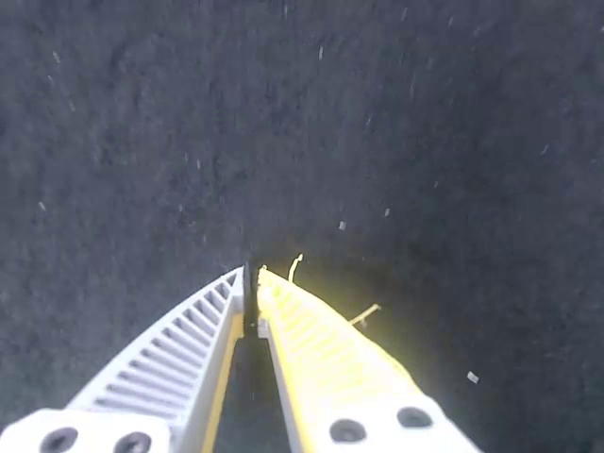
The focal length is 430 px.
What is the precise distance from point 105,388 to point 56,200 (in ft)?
0.244

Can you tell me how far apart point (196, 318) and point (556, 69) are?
0.148m

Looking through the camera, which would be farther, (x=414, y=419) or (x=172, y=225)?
(x=172, y=225)

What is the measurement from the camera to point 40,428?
0.224 feet

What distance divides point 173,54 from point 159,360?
10.1cm

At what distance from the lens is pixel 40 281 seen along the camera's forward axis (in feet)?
0.427

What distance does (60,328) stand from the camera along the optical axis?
129 mm

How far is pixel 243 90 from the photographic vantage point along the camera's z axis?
0.144 metres

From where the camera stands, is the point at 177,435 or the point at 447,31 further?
the point at 447,31

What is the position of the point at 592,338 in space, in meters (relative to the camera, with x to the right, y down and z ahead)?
(0.097, 0.038, 0.138)

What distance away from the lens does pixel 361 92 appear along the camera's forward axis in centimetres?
14.7

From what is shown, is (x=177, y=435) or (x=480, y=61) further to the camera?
(x=480, y=61)

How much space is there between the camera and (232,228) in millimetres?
137

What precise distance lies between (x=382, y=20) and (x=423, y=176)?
0.058 metres

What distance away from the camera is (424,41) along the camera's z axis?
0.151m

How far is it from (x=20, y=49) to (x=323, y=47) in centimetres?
10.0

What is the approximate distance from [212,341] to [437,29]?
13.0 centimetres

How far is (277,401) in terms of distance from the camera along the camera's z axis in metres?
0.131

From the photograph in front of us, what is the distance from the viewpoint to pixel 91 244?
0.435 feet

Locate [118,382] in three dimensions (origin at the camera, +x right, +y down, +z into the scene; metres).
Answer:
(-0.033, 0.031, 0.083)

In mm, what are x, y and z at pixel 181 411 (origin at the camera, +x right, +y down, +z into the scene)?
(-20, 34, 77)
